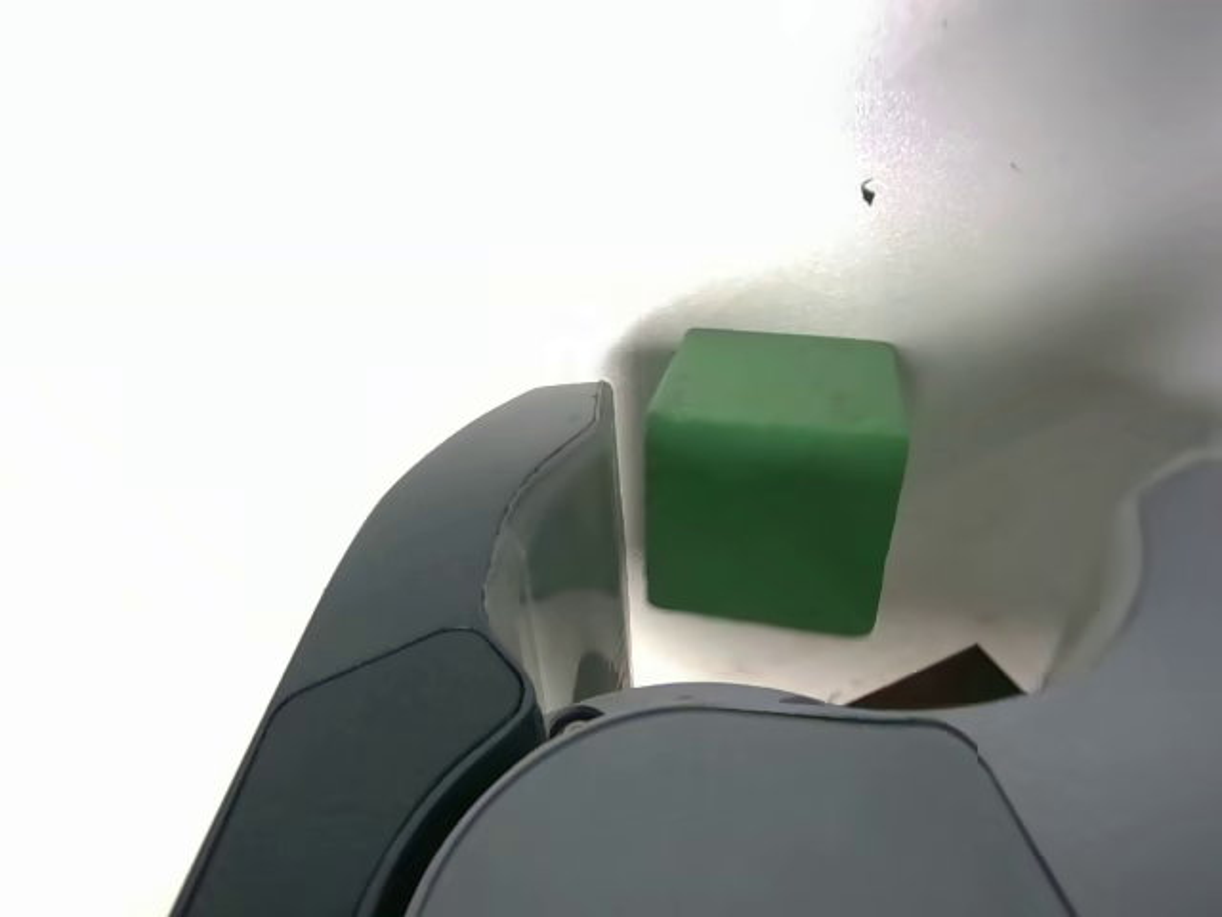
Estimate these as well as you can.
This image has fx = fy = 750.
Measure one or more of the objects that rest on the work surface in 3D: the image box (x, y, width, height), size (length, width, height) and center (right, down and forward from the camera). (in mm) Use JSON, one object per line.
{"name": "green cube", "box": [645, 329, 262, 305], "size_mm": [38, 35, 45], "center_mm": [29, 0, 134]}

